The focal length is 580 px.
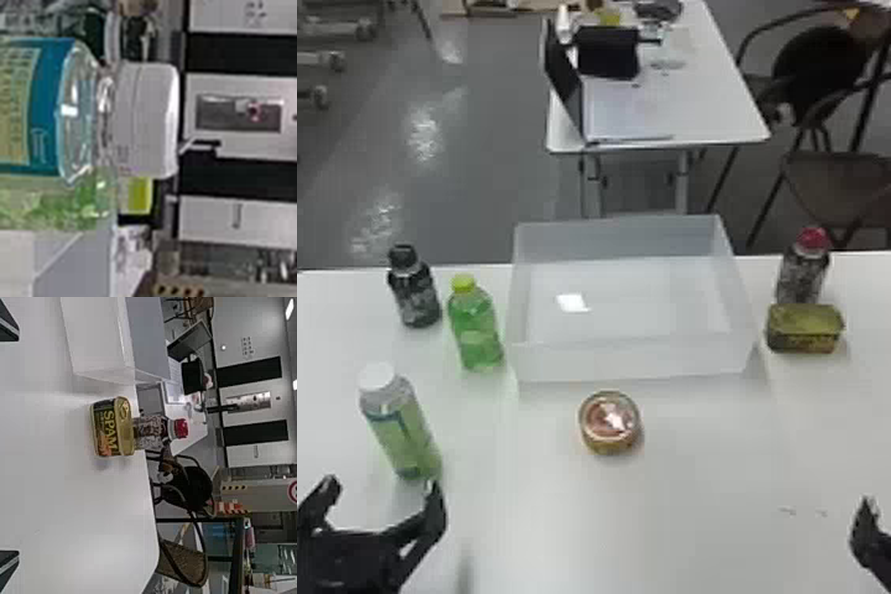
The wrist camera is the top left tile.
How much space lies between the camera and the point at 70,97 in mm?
188

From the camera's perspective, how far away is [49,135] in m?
0.18

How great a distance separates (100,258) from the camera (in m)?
0.62

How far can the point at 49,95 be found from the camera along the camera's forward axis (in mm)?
180

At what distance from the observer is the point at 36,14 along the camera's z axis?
1.430 feet
